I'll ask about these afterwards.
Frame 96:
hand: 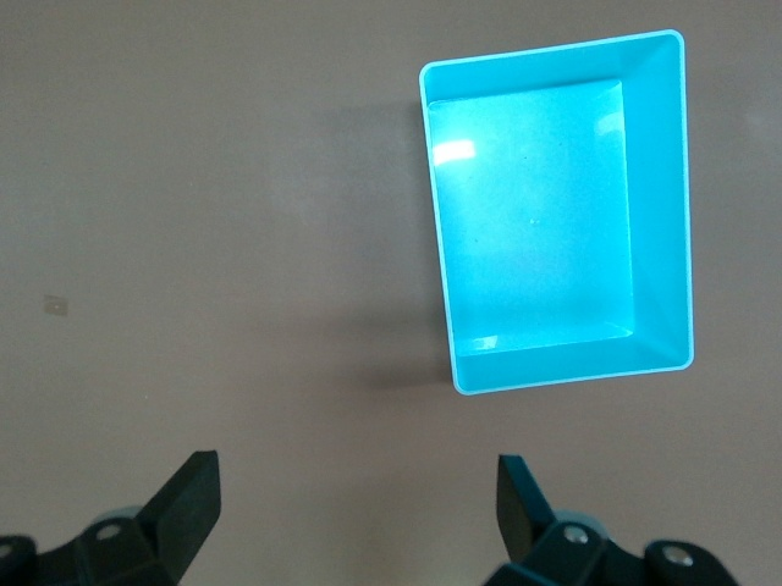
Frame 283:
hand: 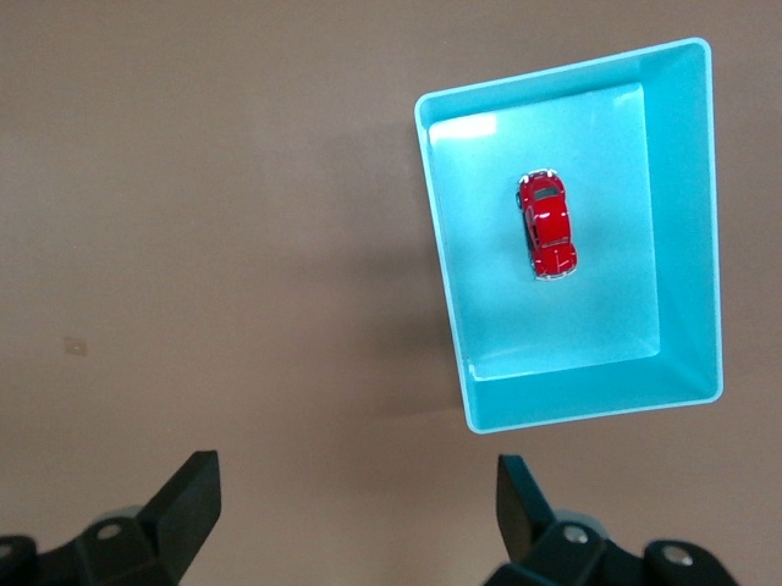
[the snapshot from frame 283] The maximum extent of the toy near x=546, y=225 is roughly 4.4 inches.
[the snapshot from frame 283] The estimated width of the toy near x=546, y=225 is 1.7 inches.
